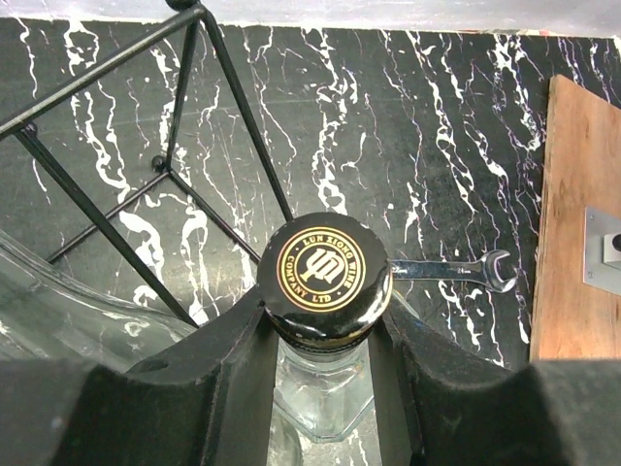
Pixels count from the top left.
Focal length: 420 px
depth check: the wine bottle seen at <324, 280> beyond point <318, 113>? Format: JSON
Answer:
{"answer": false}
